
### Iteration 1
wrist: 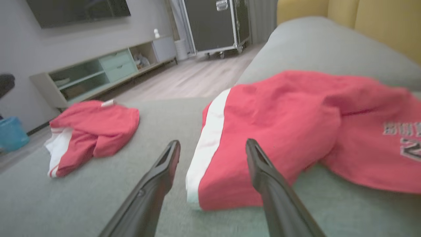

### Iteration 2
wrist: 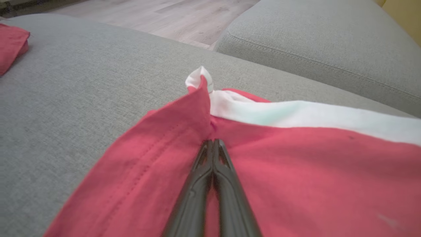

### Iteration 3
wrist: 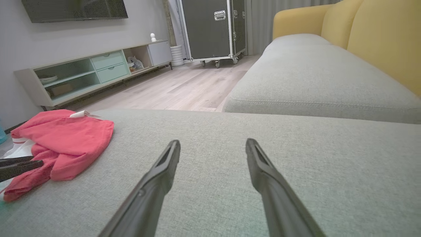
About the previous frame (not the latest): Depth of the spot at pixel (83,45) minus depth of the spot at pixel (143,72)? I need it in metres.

0.03 m

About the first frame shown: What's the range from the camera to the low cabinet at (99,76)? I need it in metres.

1.94 m

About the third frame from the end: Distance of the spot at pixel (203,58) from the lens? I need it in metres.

2.94 m

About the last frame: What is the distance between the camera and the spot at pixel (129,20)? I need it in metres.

2.44 m

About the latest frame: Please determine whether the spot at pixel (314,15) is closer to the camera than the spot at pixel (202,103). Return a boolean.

False

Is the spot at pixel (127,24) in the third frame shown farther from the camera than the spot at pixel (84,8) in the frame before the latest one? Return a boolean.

True

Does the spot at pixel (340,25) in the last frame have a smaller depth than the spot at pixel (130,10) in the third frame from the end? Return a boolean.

True

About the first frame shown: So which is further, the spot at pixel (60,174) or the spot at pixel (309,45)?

The spot at pixel (309,45)

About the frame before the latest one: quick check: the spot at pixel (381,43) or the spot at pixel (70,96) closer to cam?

The spot at pixel (70,96)

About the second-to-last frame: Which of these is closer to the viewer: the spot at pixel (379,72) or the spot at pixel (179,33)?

The spot at pixel (379,72)

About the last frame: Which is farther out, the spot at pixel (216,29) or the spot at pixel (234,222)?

The spot at pixel (216,29)

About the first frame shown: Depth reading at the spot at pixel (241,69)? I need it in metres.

1.88 m

